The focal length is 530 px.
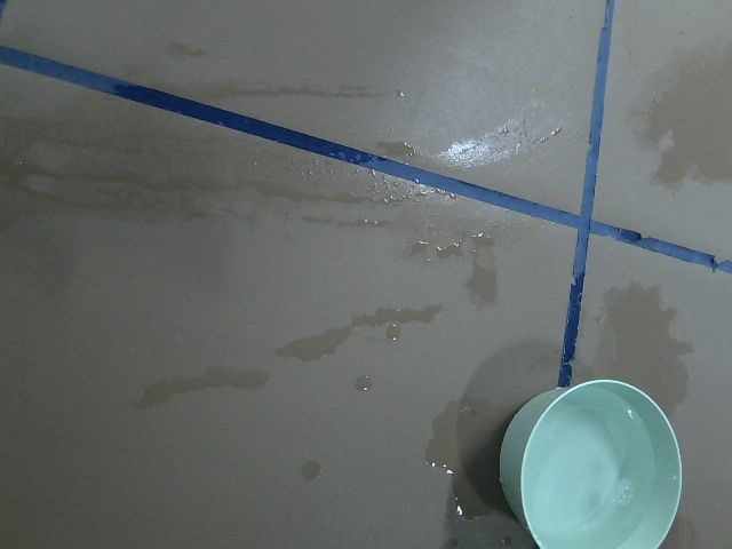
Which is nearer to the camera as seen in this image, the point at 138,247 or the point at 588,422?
the point at 138,247

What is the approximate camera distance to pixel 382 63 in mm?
357

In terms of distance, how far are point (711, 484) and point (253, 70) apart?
1.468 ft

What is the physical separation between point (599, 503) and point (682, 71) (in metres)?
0.35

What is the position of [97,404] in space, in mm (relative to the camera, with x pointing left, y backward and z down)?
(146, -289, 69)

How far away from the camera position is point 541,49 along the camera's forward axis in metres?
0.40

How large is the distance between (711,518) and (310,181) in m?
0.39

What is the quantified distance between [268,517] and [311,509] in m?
0.03

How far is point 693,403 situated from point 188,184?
39.8 centimetres

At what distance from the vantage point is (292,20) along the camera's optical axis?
341 millimetres

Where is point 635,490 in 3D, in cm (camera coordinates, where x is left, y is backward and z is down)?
(-18.3, -36.1, 14.5)

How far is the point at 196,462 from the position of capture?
30.1 cm

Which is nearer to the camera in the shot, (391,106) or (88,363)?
(88,363)

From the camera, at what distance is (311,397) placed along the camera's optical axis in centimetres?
32.4

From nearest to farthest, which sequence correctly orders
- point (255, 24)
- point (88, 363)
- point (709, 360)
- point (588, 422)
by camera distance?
point (88, 363), point (255, 24), point (588, 422), point (709, 360)

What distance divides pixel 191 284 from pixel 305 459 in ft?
0.41

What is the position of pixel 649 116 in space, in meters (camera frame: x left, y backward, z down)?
(-0.223, -0.420, -0.128)

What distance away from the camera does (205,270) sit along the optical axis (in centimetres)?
31.2

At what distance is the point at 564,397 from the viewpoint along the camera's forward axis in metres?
0.35

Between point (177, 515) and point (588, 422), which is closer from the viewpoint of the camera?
point (177, 515)

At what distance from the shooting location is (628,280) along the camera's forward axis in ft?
1.31

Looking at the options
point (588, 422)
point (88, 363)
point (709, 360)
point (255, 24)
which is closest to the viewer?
point (88, 363)

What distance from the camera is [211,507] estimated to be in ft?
0.99
